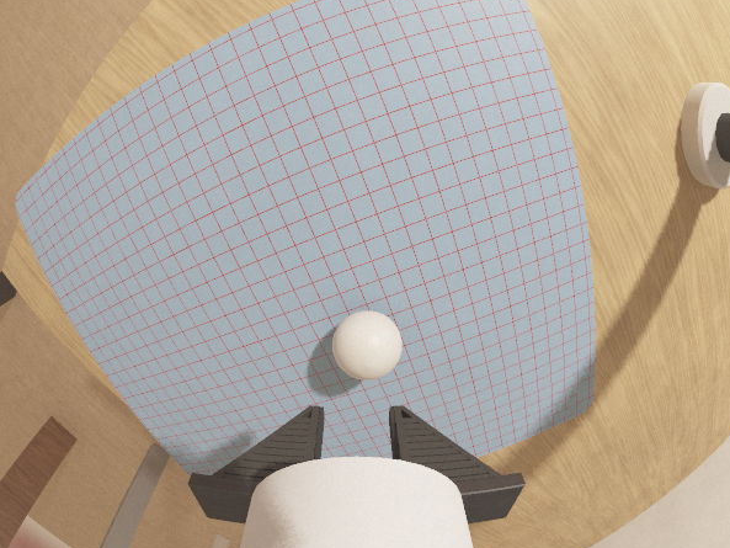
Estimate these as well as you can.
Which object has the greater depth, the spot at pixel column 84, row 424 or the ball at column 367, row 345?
The spot at pixel column 84, row 424.
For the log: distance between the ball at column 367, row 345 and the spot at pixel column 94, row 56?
Around 120.1cm.
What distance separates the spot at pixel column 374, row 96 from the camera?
Around 18.3cm.
